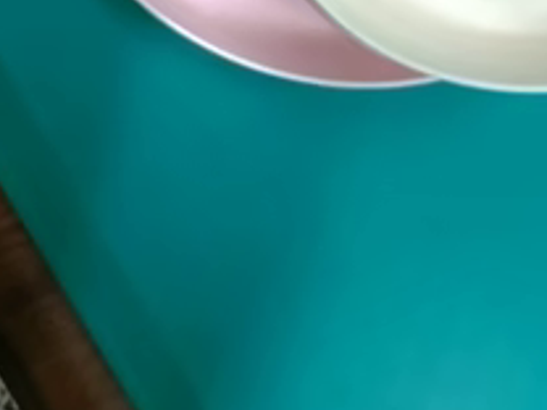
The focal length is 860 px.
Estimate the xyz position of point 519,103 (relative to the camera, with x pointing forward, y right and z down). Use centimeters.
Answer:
(26.2, 7.0, -2.9)

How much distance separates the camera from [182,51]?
241 millimetres

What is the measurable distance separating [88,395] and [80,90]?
0.10 metres

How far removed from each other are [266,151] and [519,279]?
0.293 ft

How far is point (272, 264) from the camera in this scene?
10.29 inches

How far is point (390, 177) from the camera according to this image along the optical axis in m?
0.26

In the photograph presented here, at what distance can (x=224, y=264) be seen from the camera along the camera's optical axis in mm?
259

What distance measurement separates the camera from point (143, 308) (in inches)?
10.15

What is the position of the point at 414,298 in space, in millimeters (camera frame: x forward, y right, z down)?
(272, 42, 29)

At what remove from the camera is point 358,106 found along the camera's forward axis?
0.833 ft

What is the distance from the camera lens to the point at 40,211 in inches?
9.29

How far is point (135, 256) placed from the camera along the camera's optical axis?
0.833 ft

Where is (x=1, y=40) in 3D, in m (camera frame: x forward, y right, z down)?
(0.232, -0.076, -0.046)

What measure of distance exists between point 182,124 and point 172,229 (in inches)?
1.25

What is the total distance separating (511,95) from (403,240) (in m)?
0.05

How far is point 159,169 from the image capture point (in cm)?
24.8
